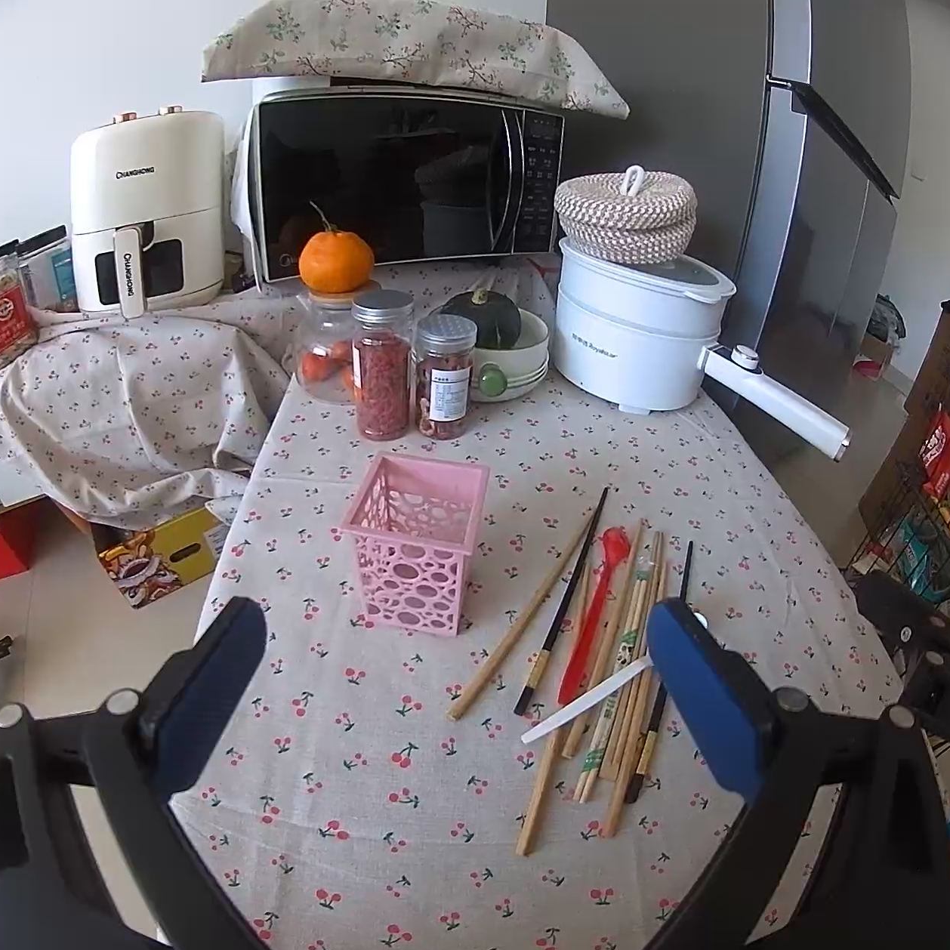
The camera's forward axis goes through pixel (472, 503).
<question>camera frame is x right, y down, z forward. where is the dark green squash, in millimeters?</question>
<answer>(50, -176, 514)</answer>
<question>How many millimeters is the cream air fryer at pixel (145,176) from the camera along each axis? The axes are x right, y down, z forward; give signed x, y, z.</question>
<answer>(-386, -369, 393)</answer>
